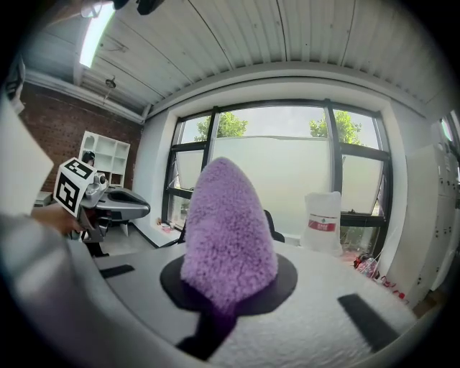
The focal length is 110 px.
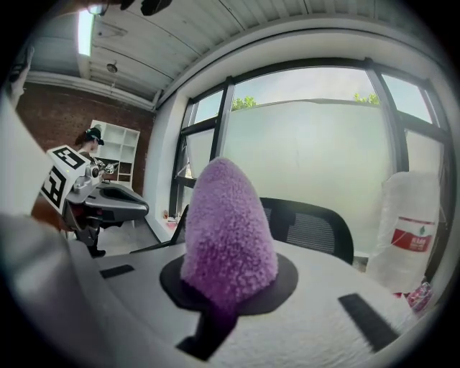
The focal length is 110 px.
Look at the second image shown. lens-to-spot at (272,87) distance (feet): 3.2
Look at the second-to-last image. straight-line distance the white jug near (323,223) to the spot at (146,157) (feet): 9.5
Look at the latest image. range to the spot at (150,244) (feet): 4.6
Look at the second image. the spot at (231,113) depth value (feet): 4.1
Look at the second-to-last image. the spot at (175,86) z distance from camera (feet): 5.0
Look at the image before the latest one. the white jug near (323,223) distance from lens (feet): 1.9
